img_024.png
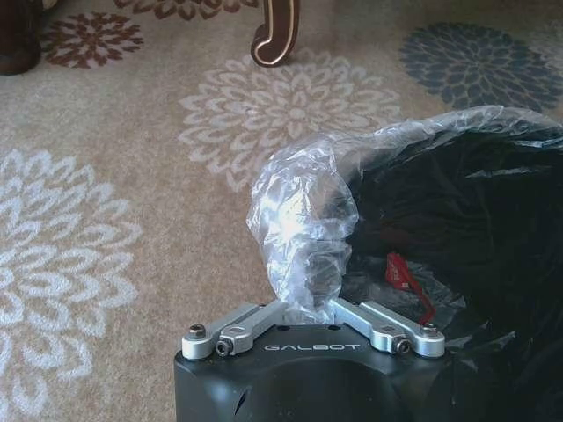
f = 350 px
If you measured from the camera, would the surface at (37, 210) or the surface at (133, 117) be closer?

the surface at (37, 210)

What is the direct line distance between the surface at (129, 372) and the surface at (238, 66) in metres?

0.616 m

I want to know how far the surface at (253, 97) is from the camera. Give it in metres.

0.692 m

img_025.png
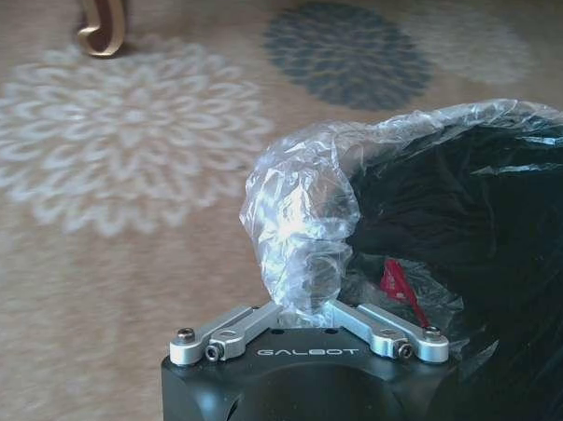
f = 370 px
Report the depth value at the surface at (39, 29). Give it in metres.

0.664 m

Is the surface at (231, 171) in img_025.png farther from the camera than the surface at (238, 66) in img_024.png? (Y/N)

N

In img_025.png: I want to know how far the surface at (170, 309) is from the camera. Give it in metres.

0.447 m

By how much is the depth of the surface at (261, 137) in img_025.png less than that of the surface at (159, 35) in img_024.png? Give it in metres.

0.168 m

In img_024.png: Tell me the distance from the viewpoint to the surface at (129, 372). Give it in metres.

0.415 m

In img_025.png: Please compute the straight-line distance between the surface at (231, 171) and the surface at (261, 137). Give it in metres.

0.090 m

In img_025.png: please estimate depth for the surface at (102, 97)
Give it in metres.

0.604 m

